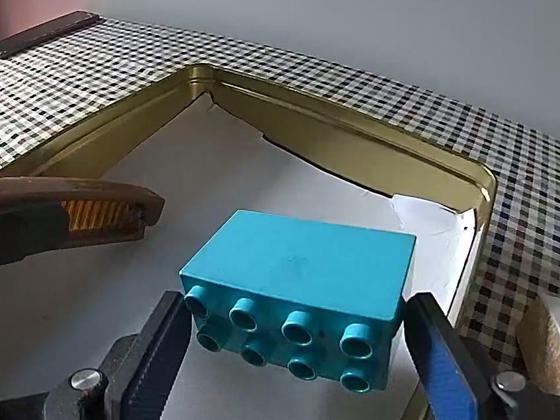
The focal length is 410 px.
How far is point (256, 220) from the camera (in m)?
0.13
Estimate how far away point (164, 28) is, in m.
0.46
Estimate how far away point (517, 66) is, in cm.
33.0
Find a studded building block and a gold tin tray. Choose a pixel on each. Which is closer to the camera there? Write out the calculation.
Studded building block: at (303, 297), depth ~ 9.9 cm
Gold tin tray: at (373, 153), depth ~ 22.5 cm
Depths: 9.9 < 22.5
Closer to the camera: studded building block
